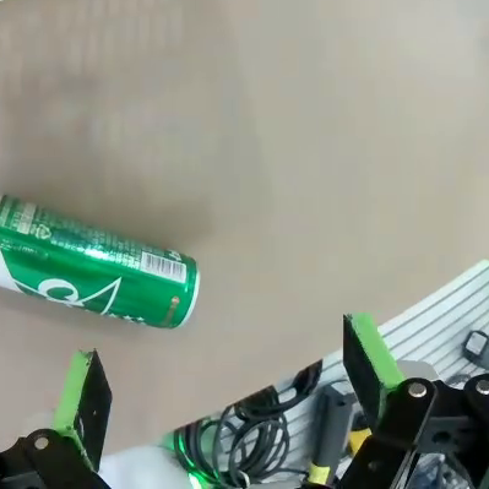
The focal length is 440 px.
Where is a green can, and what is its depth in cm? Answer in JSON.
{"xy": [36, 253], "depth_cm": 23.4}
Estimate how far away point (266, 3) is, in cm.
30.0
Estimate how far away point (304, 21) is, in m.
0.31
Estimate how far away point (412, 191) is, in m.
0.38
